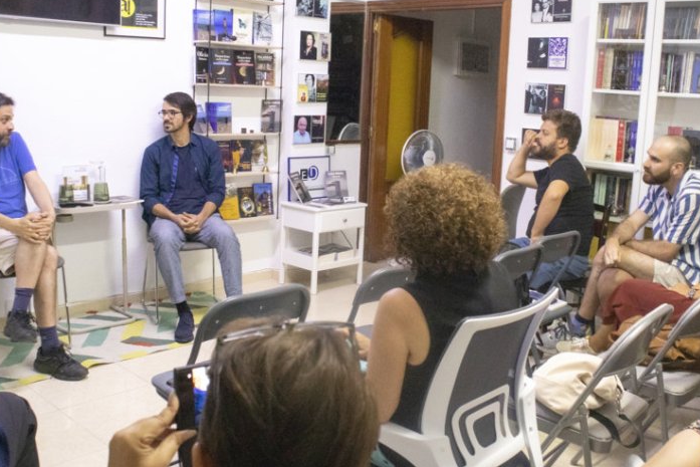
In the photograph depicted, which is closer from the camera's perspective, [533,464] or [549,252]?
[533,464]

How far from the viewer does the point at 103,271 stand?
4.83 m

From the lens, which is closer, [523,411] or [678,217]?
[523,411]

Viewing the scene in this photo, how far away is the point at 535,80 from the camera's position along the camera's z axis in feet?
17.1

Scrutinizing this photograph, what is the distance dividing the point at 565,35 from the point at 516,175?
105 cm

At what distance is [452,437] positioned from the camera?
6.12 ft

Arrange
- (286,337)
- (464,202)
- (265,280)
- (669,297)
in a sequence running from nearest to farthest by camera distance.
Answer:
1. (286,337)
2. (464,202)
3. (669,297)
4. (265,280)

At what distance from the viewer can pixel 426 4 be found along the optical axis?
19.0 feet

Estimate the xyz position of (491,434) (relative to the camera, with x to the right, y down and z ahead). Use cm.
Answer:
(38, 53, 198)

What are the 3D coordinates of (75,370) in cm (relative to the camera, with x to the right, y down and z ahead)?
(-135, 67, 377)

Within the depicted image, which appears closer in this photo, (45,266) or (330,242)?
(45,266)

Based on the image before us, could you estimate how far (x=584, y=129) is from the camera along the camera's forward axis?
4710 millimetres

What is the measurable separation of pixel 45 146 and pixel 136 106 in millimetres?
628

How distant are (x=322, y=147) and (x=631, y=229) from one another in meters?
2.67

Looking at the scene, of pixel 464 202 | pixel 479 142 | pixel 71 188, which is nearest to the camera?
pixel 464 202

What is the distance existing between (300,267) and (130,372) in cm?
188

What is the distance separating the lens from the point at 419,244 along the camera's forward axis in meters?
1.86

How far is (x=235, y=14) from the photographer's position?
5148 mm

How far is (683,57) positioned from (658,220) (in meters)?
1.23

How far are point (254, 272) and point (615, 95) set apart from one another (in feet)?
9.47

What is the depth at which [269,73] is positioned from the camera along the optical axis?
17.5 feet

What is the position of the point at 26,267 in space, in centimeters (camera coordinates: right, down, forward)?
(-165, 17, 389)

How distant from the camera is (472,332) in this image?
173 cm
